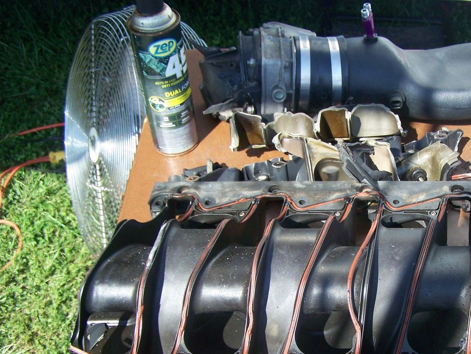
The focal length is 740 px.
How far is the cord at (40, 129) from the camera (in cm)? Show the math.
Opposite edges: (16, 134), (63, 123)
Actual size ≈ 14.3 cm
Size in pixels = √((63 - 16)² + (134 - 123)²) = 48 px
Depth = focal length × actual size / size in pixels = 740 × 14.3 / 48 = 220.5 cm
